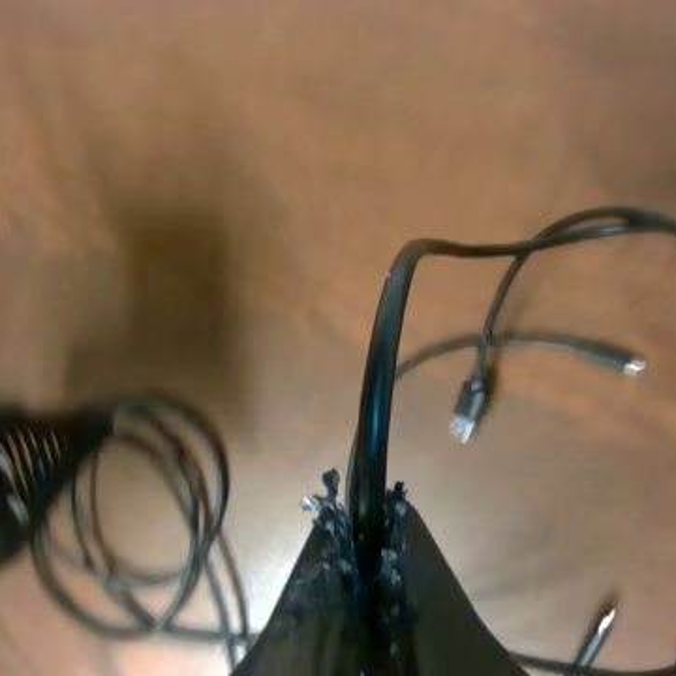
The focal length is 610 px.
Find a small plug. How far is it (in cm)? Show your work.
Position in the image: (474, 395)
Endpoints: (459, 439), (480, 375)
Apparent size = √((480 - 459)² + (439 - 375)²) = 67 px
True size ≈ 3.6 cm
Depth = focal length · true size / apparent size = 610 · 3.6 / 67 = 32.8 cm
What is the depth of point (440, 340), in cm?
33.2
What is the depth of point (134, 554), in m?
0.363
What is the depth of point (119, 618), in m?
0.359
